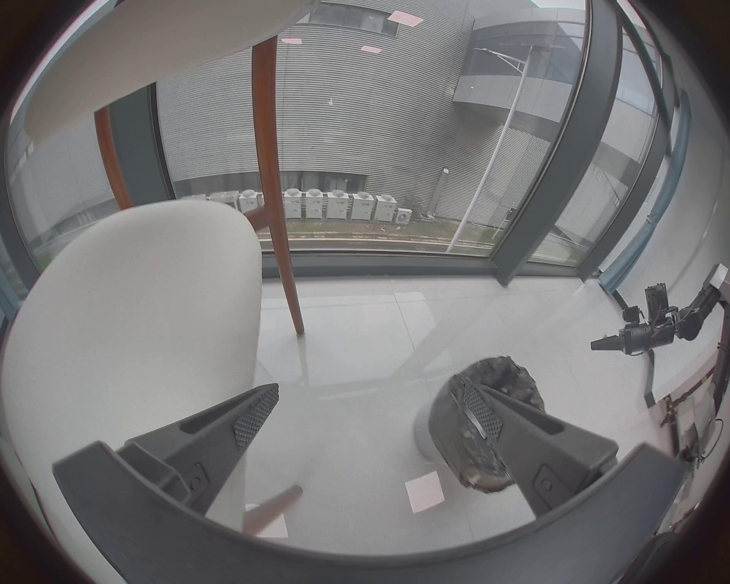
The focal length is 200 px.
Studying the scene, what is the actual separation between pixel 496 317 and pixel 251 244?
927mm

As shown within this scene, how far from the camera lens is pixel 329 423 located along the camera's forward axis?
0.421 m

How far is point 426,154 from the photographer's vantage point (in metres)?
0.549

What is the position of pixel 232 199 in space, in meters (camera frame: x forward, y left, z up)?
(0.511, 0.418, 0.291)

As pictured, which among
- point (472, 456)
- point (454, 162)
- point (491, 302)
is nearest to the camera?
point (472, 456)

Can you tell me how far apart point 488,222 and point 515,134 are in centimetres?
40.7

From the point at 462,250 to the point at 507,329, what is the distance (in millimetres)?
419

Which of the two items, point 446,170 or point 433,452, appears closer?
point 433,452

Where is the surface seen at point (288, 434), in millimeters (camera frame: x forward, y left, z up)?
(384, 182, -330)

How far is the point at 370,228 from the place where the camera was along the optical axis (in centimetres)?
70.7

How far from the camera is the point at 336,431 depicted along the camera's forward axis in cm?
41.2

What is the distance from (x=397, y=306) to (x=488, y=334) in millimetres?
388

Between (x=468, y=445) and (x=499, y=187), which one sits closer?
(x=468, y=445)

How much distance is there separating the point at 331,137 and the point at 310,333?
0.569 m

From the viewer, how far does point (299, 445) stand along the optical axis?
1.226ft

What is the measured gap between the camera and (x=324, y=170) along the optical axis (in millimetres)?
528

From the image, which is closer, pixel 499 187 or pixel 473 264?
pixel 499 187

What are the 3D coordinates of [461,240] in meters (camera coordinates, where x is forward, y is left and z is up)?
(0.848, -0.441, 0.240)

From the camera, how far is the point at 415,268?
2.659 feet

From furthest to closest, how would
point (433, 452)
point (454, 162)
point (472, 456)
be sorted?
point (454, 162), point (433, 452), point (472, 456)

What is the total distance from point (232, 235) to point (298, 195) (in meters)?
0.478

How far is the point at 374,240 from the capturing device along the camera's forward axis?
749 millimetres

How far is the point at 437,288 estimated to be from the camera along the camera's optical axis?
31.99 inches
